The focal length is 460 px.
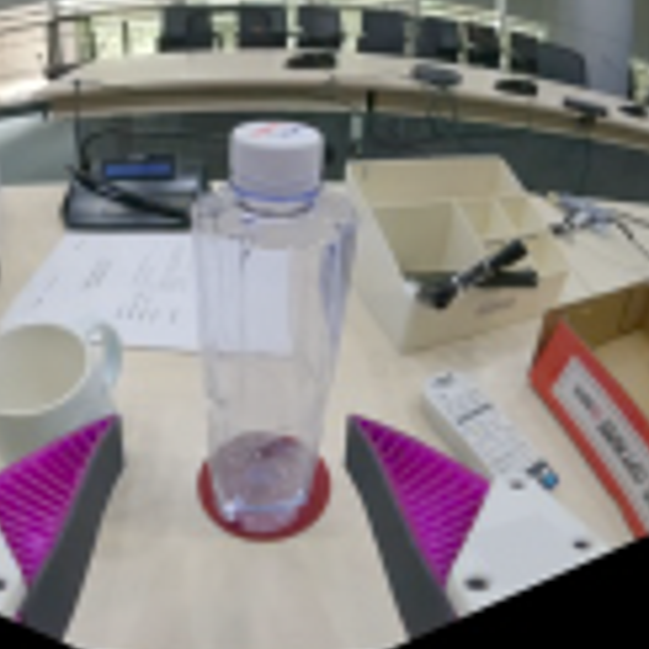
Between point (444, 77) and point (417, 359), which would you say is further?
point (444, 77)

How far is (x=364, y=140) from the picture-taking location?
6.120 feet

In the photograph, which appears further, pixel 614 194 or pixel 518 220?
pixel 614 194

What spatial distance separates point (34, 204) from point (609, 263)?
0.887 meters

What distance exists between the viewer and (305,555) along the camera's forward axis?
27.1 cm

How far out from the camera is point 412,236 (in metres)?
0.481

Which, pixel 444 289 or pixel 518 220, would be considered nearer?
pixel 444 289

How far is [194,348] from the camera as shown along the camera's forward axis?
40.4 cm

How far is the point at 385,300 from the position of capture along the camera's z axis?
435 millimetres

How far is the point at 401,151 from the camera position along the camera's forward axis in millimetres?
1840

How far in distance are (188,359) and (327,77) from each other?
4.919 ft

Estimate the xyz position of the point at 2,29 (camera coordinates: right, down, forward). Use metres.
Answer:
(-3.326, -3.062, 3.278)

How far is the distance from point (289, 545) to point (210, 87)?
1.603 m

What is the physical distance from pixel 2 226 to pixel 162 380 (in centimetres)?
39.5

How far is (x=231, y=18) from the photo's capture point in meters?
3.971

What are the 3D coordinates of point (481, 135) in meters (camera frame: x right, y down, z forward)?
(0.669, -0.728, 1.709)

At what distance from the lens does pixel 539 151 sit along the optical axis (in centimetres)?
189.3
